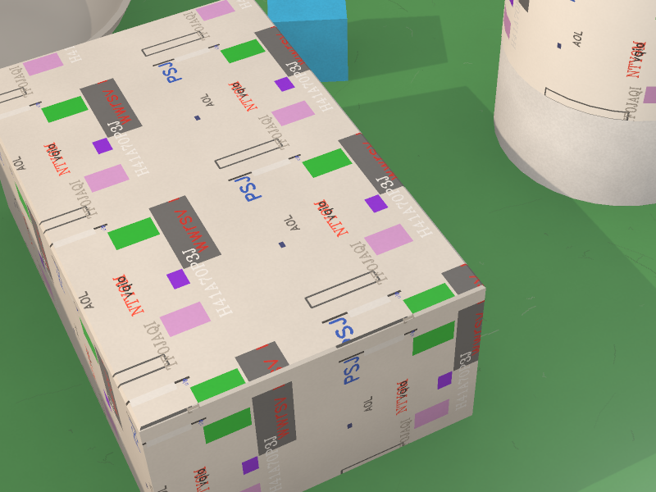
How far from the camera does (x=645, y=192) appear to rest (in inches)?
16.77

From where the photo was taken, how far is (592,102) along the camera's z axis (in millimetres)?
400

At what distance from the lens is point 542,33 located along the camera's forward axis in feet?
1.302

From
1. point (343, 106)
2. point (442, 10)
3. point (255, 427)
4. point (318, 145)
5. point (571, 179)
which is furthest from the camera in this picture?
point (442, 10)

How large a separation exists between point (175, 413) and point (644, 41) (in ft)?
0.624

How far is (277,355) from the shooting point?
311mm

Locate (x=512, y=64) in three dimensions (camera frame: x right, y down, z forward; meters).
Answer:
(0.065, -0.064, 0.422)

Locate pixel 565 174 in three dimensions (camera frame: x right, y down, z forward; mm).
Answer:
(84, -25, 428)

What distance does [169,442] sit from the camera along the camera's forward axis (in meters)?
0.306

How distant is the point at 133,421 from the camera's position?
0.989ft

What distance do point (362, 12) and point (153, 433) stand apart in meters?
0.265

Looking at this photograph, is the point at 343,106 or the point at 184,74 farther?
the point at 343,106

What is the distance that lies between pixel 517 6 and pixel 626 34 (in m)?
0.043

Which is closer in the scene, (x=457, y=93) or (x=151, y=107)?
(x=151, y=107)

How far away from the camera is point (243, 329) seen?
1.042 feet

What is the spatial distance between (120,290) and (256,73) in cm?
9.8

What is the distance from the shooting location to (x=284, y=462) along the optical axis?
0.338 meters

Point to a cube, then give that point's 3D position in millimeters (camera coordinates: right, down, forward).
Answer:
[315,34], at (-5, -82, 465)
